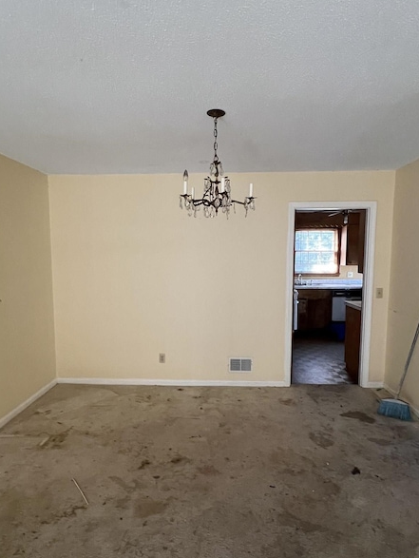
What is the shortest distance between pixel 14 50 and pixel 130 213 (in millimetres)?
2411

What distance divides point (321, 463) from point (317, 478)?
0.65 feet

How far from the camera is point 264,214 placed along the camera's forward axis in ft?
12.8

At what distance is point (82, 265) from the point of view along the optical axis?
4068 millimetres

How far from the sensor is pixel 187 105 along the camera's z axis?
7.04ft

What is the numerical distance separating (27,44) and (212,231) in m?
2.59

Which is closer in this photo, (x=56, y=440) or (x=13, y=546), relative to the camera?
(x=13, y=546)

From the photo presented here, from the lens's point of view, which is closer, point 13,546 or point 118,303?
point 13,546

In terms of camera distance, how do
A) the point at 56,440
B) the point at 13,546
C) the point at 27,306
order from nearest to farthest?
the point at 13,546 → the point at 56,440 → the point at 27,306

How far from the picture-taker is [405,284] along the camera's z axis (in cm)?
356

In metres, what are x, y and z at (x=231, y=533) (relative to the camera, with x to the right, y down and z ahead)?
(0.12, 1.43, 1.91)

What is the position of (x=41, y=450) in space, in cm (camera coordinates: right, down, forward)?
(-135, 138, 276)

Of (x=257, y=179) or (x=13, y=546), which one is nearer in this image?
(x=13, y=546)

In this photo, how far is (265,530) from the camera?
1.93 meters

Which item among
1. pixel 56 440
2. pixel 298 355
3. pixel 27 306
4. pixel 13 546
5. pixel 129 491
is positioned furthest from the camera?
pixel 298 355

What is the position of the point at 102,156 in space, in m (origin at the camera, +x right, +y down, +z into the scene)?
(-1.00, -1.14, 3.25)

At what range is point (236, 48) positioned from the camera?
158 cm

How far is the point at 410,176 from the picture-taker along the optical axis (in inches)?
138

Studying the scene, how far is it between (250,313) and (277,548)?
242 centimetres

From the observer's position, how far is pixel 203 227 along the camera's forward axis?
3943 millimetres

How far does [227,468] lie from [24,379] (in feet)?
7.47

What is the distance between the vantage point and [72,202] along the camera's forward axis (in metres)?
4.01

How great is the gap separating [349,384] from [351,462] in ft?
5.42
